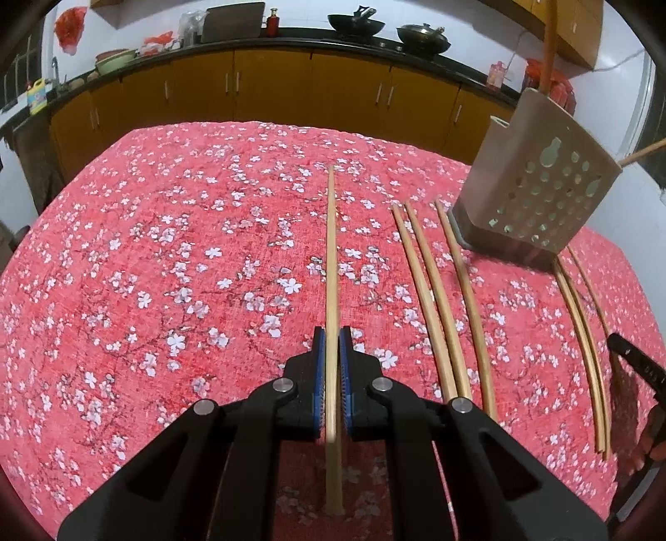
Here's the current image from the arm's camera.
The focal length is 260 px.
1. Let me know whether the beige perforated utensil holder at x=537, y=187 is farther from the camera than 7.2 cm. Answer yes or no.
Yes.
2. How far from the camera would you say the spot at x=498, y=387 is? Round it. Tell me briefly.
I'd say 12 cm.
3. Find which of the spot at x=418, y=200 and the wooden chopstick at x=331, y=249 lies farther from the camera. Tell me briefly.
The spot at x=418, y=200 is the more distant one.
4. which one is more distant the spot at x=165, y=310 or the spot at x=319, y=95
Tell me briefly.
I think the spot at x=319, y=95.
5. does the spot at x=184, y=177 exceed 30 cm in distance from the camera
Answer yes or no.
No.
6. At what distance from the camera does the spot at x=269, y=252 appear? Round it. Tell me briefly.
About 16 cm.
